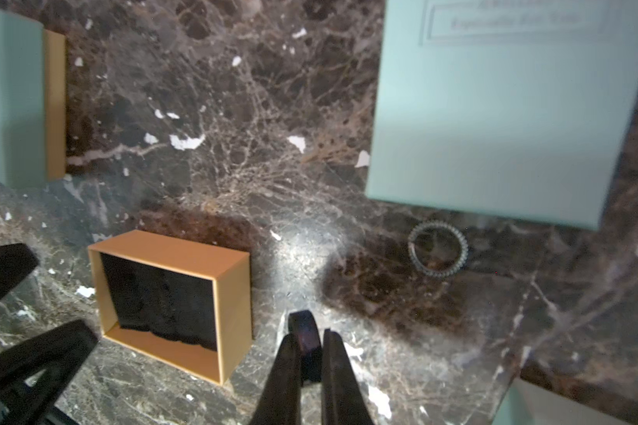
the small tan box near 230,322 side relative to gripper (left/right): left
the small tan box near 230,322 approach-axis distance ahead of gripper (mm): 16
